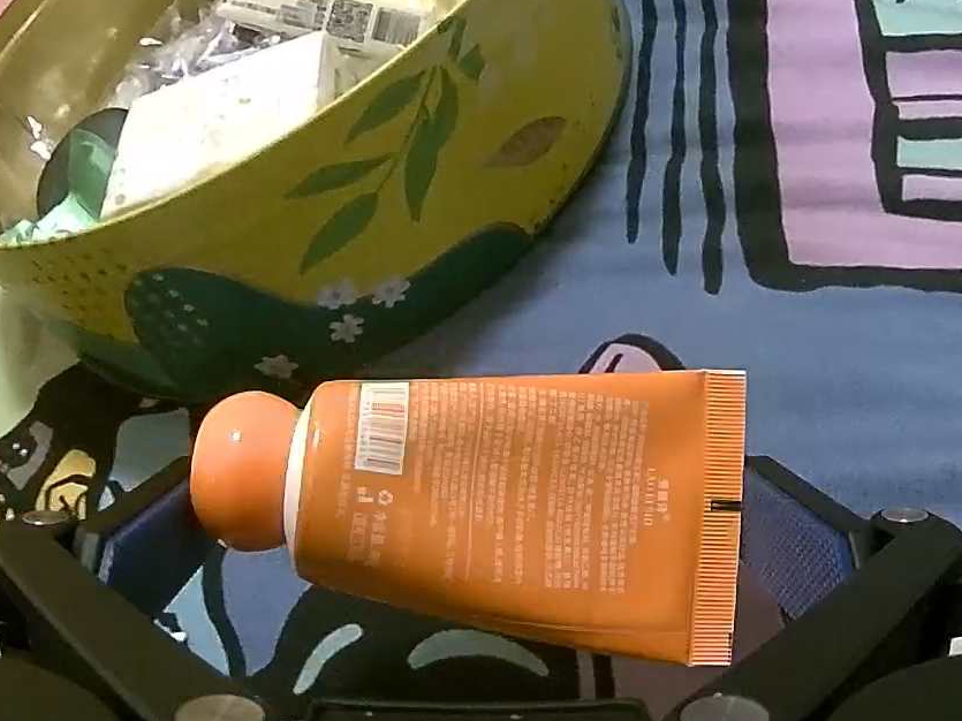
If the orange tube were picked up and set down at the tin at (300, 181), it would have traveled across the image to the left.
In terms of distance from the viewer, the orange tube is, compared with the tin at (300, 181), closer.
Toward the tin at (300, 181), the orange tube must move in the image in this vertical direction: up.
